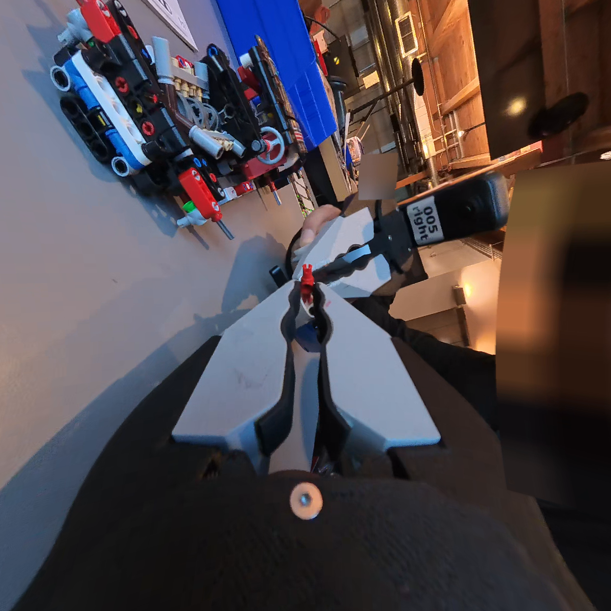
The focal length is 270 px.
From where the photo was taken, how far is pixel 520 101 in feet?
10.195

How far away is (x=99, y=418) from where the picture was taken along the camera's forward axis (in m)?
0.087

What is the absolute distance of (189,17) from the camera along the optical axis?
273 mm

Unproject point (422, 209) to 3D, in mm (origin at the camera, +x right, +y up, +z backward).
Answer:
(107, 88, -249)

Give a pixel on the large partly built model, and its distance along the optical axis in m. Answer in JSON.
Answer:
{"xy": [152, 113], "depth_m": 0.116}

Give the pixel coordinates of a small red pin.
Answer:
(306, 277)

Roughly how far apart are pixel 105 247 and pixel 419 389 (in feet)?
0.410

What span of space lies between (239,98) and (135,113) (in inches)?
2.70

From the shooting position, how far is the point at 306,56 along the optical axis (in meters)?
0.362

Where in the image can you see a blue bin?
(275,57)

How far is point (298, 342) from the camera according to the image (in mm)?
248

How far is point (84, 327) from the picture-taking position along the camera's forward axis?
9.2 centimetres

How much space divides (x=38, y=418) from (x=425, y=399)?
105mm

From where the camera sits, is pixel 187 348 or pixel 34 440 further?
pixel 187 348

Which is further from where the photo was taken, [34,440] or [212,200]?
[212,200]

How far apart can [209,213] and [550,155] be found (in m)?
4.582

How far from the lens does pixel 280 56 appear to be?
373mm

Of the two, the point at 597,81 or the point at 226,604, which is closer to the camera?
the point at 226,604

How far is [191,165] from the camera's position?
0.139m

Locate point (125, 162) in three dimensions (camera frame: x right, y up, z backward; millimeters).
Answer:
(-76, 60, -118)
